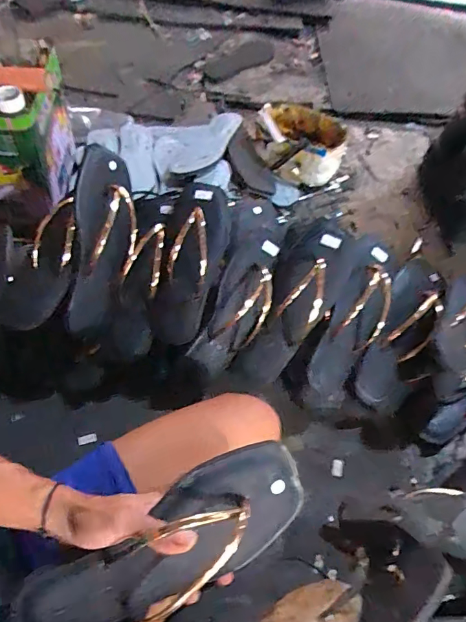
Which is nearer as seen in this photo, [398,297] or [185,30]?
[398,297]

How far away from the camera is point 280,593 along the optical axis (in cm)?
53.5

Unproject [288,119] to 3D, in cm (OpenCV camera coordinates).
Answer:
(11.7, -41.2, 102.9)

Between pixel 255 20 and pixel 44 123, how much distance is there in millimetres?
885

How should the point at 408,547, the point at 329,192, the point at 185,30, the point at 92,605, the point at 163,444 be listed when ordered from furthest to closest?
1. the point at 185,30
2. the point at 329,192
3. the point at 408,547
4. the point at 163,444
5. the point at 92,605

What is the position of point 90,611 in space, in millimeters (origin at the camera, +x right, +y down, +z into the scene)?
(-120, 253, 346)

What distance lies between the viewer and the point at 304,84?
1.226 m

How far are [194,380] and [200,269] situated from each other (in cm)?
16.2

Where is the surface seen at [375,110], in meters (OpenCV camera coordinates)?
(0.370, -0.520, 1.258)

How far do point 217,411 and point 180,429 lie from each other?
0.161 ft

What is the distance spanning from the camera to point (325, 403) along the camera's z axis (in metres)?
0.675

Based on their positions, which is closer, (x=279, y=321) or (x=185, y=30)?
(x=279, y=321)

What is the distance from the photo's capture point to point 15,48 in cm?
79.2

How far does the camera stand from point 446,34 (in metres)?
1.359

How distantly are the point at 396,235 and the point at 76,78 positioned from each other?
0.901m

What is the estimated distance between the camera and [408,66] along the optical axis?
4.238 ft

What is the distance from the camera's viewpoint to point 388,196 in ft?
3.482

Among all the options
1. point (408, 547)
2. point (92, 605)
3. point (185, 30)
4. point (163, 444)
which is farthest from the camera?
point (185, 30)

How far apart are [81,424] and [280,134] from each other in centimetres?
74.4

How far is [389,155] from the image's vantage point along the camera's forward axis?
3.713 ft

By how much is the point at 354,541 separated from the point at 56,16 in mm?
1664

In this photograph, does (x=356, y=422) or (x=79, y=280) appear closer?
(x=79, y=280)

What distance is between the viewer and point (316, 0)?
1.437 metres
